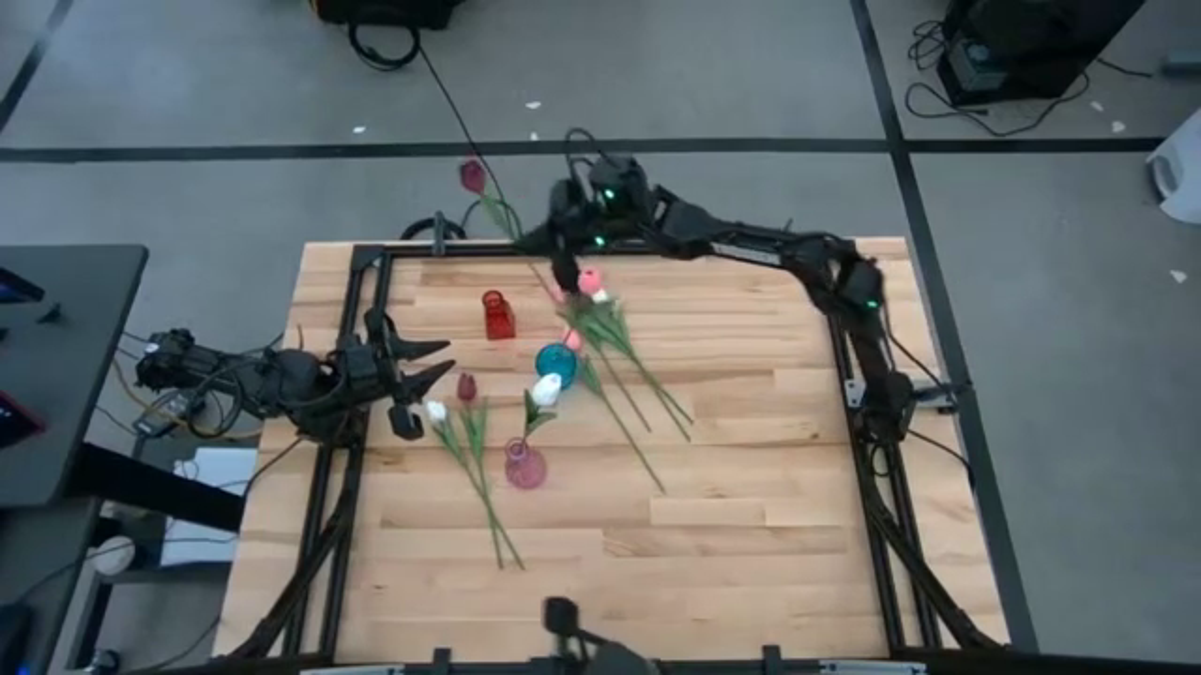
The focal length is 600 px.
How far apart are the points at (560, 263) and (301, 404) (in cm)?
38.1
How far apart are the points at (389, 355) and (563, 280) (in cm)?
26.4
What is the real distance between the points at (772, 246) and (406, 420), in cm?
51.8
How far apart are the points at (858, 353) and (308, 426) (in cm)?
81.1
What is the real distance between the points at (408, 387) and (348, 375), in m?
0.084
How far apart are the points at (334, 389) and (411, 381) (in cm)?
10.1
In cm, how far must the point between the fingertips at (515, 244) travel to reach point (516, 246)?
0.7
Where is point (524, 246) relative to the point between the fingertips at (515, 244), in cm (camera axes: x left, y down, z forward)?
-1.6, 0.4, -1.0
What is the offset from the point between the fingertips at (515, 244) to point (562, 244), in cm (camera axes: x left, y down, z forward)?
-7.4, 0.6, -3.9
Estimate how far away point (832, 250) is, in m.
0.761
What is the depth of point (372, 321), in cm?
81.9
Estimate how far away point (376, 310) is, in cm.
82.4
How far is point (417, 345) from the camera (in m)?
0.824
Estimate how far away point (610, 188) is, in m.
0.786
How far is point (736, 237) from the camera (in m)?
0.780
